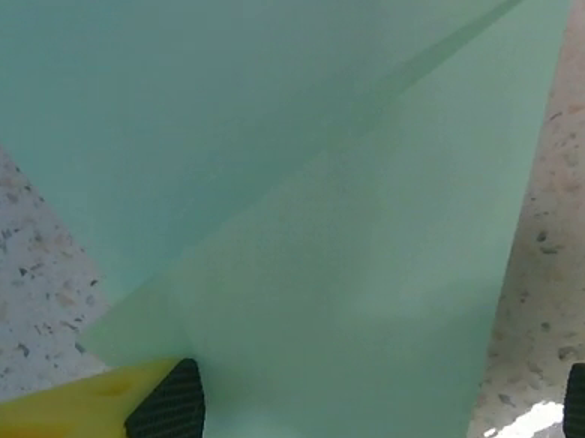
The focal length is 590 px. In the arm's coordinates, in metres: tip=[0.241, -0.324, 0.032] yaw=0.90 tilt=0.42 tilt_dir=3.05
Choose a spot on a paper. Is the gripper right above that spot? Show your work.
Paper: pixel (270, 99)
Spot straight below the gripper: (410, 335)
Gap right in the picture ≈ -0.028 m
Gap up in the picture ≈ 0.045 m
Picture right, in the arm's axes = (cos(yaw), sin(yaw)) = (cos(0.90), sin(0.90)) = (0.622, 0.783)
Picture up, in the arm's axes = (-sin(yaw), cos(yaw)) = (-0.783, 0.622)
Move = gap right * picture right + gap up * picture up = -0.028 * (0.622, 0.783) + 0.045 * (-0.783, 0.622) = (-0.053, 0.006) m
Target = tip + move = (0.241, -0.324) + (-0.053, 0.006) = (0.188, -0.318) m
Length of the move = sqrt((-0.053)^2 + 0.006^2) = 0.053 m
Lined up (within 0.02 m)? 0.053 >= 0.02, so no
